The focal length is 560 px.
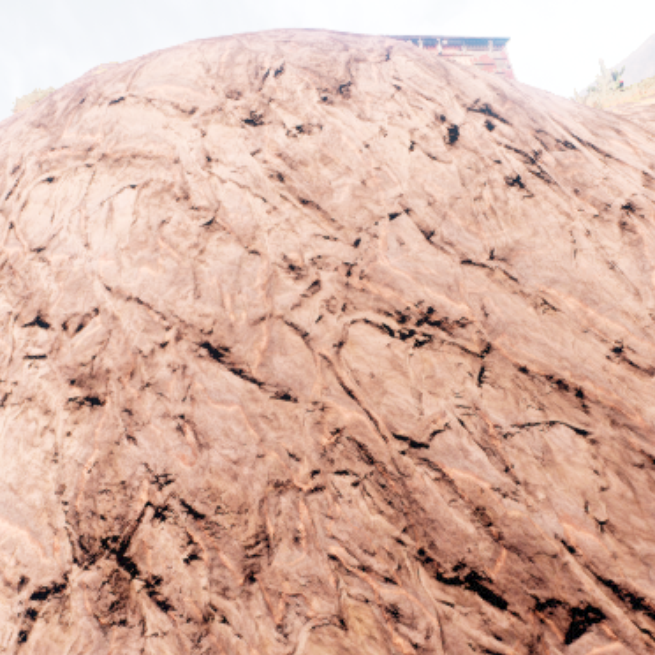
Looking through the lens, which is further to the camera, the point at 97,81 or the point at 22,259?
the point at 97,81

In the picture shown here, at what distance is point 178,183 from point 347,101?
171 centimetres

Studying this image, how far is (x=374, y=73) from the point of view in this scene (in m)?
5.76

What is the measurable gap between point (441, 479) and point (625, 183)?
10.8 ft

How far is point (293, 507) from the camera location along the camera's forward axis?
3172 millimetres

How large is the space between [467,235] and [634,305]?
4.42 ft

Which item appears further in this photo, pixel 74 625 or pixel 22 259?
pixel 22 259

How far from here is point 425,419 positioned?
3454 mm

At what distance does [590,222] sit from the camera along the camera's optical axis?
4.63 meters

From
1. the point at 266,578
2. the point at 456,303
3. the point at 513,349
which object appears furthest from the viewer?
the point at 456,303

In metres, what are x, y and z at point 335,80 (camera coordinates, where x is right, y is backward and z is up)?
(0.09, -5.73, 2.25)

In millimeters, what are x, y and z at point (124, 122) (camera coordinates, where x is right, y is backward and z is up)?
(-2012, -6143, 1978)

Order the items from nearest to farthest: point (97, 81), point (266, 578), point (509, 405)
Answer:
1. point (266, 578)
2. point (509, 405)
3. point (97, 81)

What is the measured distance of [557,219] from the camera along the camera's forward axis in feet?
15.2

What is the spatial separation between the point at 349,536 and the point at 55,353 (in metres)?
2.82

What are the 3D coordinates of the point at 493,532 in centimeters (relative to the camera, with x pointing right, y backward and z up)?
(91, -291, -113)

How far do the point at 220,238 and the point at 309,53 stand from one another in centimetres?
242

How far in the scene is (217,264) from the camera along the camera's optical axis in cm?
464

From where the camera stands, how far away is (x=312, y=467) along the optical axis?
3328 millimetres

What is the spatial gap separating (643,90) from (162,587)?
9056mm

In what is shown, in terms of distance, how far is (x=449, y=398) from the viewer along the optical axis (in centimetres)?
356

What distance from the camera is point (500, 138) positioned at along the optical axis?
204 inches

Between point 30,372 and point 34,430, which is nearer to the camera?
point 34,430
